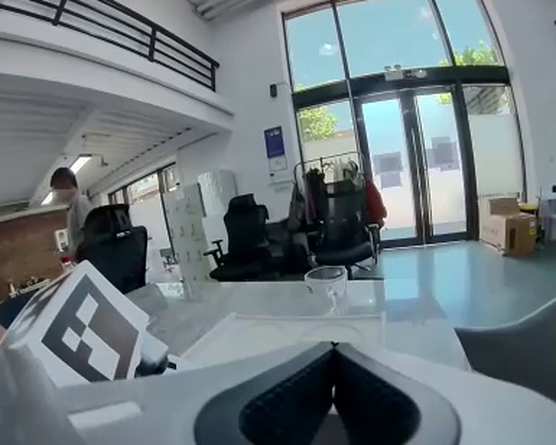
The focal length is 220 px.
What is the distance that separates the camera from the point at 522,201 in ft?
6.242

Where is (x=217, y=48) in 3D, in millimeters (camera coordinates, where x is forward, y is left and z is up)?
(3427, 1225, 3038)

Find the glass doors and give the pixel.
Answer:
(415, 176)

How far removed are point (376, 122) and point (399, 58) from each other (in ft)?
3.525

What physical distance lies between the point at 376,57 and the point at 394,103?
79.7 centimetres

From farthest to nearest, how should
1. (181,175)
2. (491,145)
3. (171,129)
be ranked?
1. (181,175)
2. (171,129)
3. (491,145)

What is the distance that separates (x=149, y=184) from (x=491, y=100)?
6469mm

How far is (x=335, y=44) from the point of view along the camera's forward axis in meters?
2.817

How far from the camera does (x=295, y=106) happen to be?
10.410 feet

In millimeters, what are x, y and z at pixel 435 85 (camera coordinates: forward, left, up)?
(2288, -2076, 2018)

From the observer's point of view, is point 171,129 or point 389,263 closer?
point 389,263

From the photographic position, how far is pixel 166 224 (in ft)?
15.083

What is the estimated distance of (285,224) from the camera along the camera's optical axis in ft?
10.234

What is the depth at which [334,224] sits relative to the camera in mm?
2129

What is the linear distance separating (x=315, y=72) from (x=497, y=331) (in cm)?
373.8

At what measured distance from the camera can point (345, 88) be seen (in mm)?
2826

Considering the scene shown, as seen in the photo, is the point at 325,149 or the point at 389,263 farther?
the point at 325,149

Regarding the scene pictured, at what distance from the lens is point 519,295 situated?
0.960 meters
